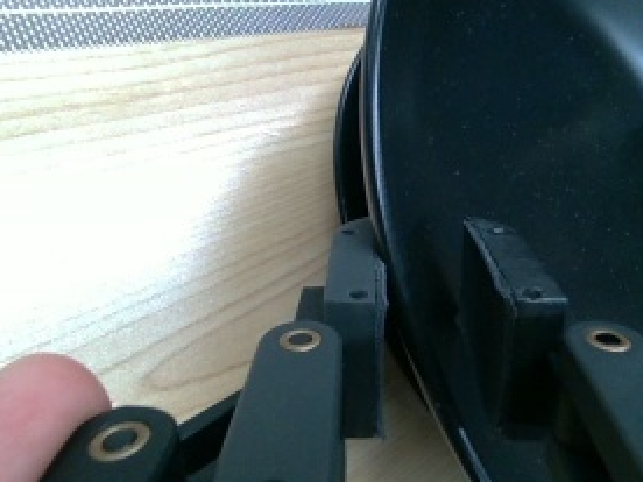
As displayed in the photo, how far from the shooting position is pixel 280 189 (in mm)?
167

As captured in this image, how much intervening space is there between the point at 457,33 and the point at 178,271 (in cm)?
11.2

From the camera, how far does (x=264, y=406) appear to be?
0.060 metres

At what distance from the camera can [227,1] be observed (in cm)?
18.6

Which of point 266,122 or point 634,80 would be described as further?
point 634,80

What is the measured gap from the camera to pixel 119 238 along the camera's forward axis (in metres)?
0.141

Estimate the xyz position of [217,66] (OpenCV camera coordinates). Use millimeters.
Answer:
(-34, -59, 174)

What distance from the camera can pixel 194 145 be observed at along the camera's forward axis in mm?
160

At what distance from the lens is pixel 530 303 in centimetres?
7.2

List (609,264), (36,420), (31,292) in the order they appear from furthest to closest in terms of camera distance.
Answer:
(609,264) > (31,292) > (36,420)

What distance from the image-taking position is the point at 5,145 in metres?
0.137

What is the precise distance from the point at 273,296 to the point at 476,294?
7.5cm

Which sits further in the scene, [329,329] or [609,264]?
[609,264]

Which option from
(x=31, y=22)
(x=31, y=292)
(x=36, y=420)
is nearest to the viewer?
(x=36, y=420)

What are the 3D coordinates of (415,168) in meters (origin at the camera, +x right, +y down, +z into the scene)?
(0.023, -0.018, 0.121)

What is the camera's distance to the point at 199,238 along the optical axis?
0.492ft

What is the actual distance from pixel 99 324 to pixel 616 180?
0.184 meters

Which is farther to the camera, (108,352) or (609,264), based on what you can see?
(609,264)

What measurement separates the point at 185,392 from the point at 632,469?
10.9 cm

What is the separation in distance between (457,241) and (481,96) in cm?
6.0

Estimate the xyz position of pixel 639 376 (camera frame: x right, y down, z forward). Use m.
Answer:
(0.040, 0.017, 0.060)

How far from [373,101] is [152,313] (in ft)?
0.265

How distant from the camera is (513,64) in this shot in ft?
0.558
